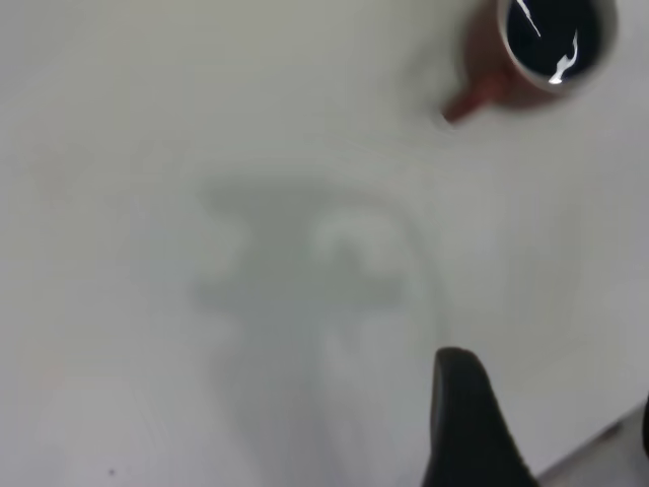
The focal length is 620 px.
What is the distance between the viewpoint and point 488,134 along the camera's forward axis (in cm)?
50.7

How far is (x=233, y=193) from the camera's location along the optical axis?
0.51 meters

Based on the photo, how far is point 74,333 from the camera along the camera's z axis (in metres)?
0.51

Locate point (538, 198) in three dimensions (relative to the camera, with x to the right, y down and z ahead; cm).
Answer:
(17.0, -4.3, 51.2)

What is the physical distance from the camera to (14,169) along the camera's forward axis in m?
0.50

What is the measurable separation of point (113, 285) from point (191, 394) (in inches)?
4.32

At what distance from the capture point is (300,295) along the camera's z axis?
1.684 ft

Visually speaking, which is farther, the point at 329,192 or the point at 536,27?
the point at 329,192

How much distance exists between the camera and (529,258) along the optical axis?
0.52 metres

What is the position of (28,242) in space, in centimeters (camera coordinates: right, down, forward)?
(-24.3, -0.6, 50.5)

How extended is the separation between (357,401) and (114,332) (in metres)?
0.21

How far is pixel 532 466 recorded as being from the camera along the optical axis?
1.728ft

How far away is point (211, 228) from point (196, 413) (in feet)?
0.51

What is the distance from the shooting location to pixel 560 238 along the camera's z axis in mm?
515

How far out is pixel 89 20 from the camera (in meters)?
0.49

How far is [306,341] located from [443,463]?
17.13 inches

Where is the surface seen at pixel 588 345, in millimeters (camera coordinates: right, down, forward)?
(214, 79, 522)

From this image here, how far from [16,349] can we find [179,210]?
0.573 feet

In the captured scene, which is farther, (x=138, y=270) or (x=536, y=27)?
(x=138, y=270)
